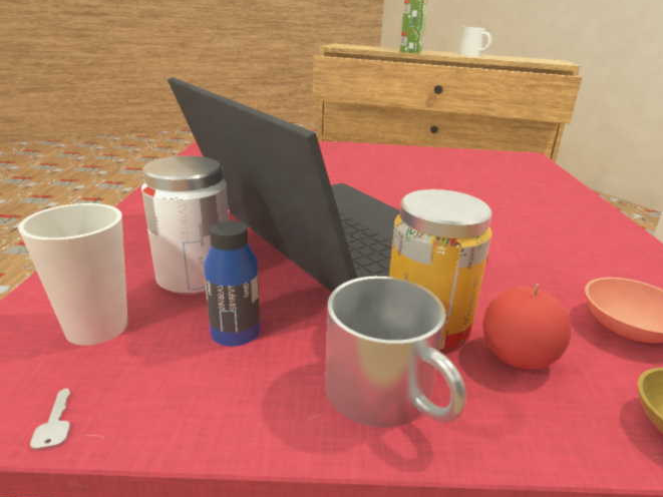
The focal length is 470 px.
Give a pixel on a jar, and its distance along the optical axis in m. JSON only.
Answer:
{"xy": [183, 217], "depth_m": 0.441}

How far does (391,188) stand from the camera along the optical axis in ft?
2.617

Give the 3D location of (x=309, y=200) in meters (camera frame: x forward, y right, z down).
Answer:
(0.408, -0.019, -0.042)

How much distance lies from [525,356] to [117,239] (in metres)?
0.343

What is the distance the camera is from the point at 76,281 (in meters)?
0.375

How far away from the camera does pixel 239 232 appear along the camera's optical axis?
378 millimetres

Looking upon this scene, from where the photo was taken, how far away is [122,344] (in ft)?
1.355

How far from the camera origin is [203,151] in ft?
2.000

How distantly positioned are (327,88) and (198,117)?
105.2 centimetres

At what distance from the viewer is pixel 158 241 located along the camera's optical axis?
458mm

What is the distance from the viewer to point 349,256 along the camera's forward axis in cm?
41.9

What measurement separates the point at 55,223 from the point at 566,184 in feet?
2.678

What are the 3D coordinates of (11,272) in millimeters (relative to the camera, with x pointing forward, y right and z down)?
(1718, -1136, 83)

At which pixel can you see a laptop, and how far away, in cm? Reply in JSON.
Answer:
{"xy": [290, 189], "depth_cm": 43.1}

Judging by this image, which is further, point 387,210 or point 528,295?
point 387,210

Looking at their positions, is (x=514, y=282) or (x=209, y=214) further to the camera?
(x=514, y=282)

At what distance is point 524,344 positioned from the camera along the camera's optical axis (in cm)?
36.5

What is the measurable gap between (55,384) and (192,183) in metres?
0.194

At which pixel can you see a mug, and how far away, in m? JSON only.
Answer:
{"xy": [386, 367], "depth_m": 0.312}

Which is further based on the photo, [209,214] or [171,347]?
[209,214]
